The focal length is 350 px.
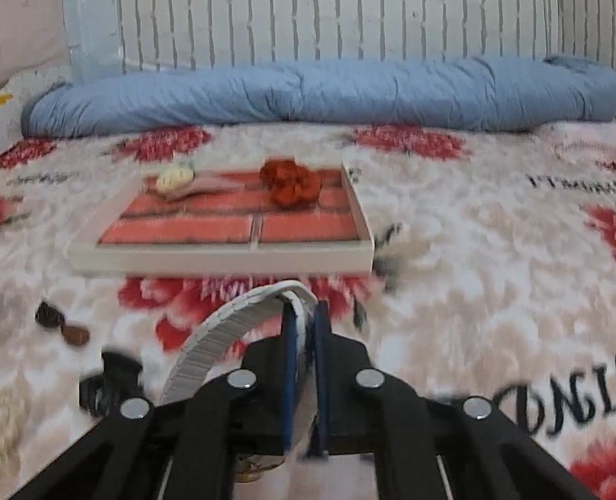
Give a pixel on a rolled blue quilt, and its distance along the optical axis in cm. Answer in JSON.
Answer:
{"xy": [325, 93], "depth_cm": 82.1}

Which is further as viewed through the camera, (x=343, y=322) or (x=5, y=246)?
(x=5, y=246)

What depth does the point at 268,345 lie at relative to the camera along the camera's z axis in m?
0.092

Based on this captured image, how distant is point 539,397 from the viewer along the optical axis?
0.647 feet

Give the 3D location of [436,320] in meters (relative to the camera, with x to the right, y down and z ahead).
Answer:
(0.111, 0.063, 0.284)

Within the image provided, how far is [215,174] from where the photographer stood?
0.517 metres

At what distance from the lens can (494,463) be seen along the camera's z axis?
47 mm

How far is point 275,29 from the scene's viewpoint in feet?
3.584

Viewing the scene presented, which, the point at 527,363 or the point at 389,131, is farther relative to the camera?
the point at 389,131

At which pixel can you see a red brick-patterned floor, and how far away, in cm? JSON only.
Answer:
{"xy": [212, 230], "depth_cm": 41.1}

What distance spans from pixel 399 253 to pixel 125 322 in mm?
289

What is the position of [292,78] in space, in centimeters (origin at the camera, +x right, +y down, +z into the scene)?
(-4.0, -46.1, 85.4)

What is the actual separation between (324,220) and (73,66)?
1436mm

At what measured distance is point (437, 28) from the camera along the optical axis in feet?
3.406

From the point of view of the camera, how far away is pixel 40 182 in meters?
0.588

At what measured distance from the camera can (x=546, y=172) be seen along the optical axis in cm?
57.1

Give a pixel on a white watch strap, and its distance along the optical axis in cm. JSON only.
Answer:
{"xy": [240, 319], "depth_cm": 12.3}

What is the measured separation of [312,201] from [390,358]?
0.270 metres

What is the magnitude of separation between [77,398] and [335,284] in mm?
253

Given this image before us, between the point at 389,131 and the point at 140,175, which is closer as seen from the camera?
the point at 140,175
